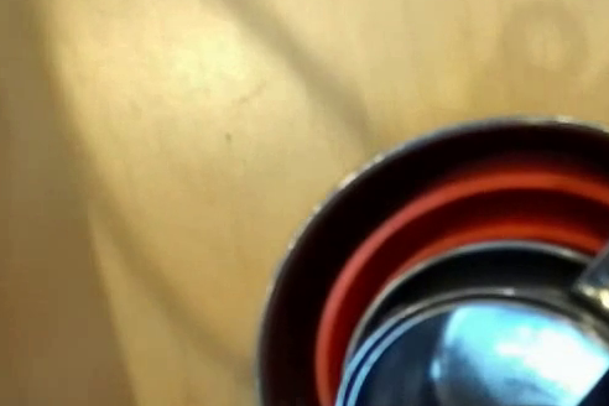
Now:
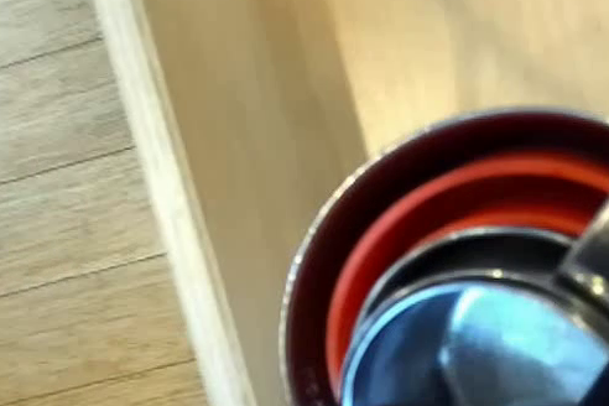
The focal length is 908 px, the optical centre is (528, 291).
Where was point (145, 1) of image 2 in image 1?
out of view
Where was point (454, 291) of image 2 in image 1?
moved
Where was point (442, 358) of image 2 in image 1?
moved
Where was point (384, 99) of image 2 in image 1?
out of view
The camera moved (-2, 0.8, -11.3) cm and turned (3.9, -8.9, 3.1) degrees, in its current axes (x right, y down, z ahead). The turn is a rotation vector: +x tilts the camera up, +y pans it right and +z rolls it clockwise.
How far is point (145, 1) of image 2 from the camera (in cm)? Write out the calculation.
Match in image 1: out of view, so can't triangulate
Depth by eye ≈ 23.7 cm
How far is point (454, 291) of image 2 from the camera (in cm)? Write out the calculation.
Match in image 1: it moved, so can't triangulate
Depth by eye ≈ 14.7 cm
